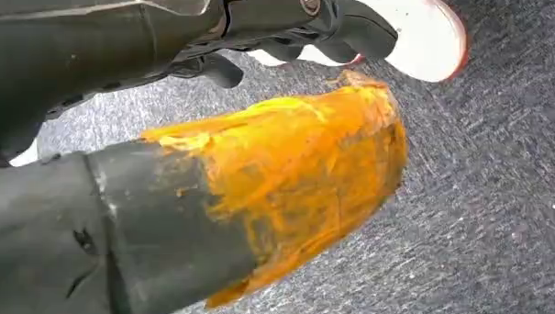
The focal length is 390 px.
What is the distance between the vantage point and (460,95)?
0.580 metres

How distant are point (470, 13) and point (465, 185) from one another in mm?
265

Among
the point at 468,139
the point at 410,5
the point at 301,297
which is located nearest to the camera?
the point at 410,5

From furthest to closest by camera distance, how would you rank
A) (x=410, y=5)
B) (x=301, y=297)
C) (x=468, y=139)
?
(x=301, y=297) > (x=468, y=139) > (x=410, y=5)

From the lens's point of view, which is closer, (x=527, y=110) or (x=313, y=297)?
(x=527, y=110)

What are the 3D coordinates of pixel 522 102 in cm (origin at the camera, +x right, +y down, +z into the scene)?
(33.6, -7.5, 52.6)

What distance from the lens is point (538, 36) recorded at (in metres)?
0.528

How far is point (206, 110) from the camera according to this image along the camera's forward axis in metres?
0.941

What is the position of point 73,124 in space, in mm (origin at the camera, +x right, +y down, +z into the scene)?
(-693, -110, 1360)

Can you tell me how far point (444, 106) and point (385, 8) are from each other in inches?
8.25

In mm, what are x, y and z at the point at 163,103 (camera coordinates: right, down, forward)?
(-301, -141, 1057)

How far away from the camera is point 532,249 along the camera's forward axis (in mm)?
489

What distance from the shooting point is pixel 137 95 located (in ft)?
3.760

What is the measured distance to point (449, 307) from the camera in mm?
541

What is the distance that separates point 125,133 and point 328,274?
29.86 inches

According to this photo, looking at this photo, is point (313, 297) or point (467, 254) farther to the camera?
point (313, 297)

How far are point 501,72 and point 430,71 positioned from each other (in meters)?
0.148

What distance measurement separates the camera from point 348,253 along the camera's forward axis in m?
0.656

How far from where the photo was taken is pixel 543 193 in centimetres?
49.2

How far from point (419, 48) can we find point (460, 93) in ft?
0.528

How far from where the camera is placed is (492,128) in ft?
1.789

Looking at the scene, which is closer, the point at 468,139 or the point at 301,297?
the point at 468,139

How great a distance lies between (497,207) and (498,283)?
10.0cm
